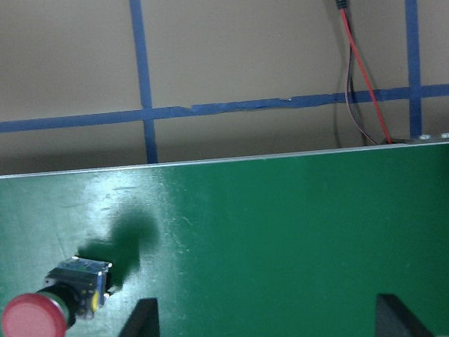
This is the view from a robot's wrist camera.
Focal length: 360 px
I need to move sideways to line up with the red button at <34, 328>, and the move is 6 in to the left.
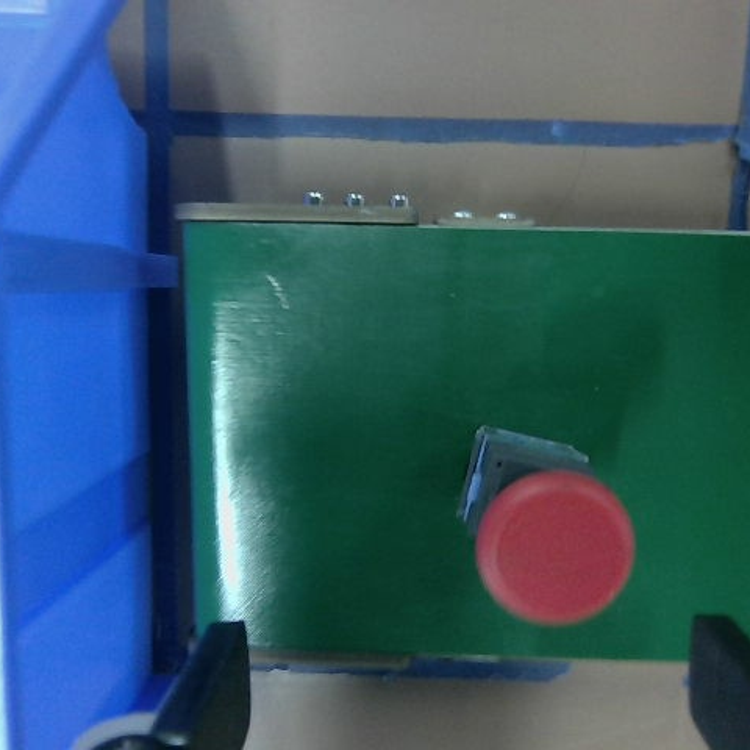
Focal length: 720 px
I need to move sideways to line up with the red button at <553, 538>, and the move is 1 in to the right.
